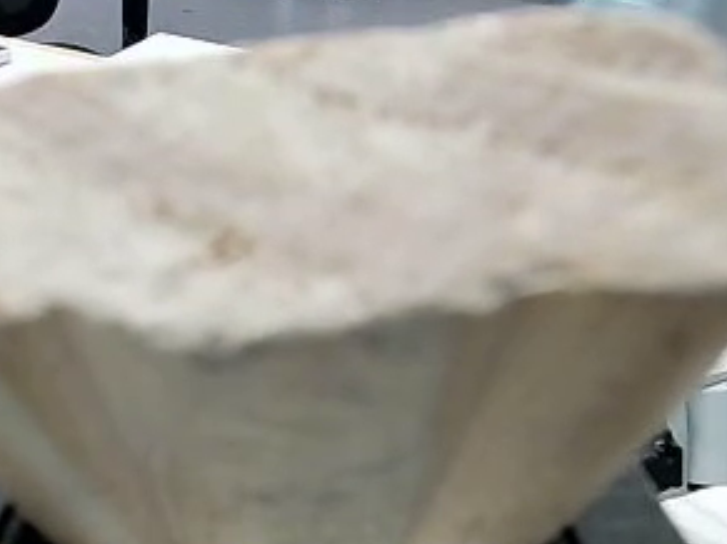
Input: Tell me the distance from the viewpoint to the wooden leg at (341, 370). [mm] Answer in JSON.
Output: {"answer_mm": 42}
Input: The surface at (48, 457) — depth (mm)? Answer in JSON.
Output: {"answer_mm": 52}
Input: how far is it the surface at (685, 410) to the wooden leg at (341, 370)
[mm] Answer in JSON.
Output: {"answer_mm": 258}
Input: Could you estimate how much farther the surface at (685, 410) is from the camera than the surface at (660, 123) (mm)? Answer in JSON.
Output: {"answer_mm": 224}
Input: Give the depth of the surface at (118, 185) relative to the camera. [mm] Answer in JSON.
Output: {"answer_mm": 46}
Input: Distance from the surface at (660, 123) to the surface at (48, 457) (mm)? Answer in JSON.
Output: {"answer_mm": 45}
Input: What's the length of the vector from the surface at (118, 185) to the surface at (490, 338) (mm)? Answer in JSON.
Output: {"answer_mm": 24}
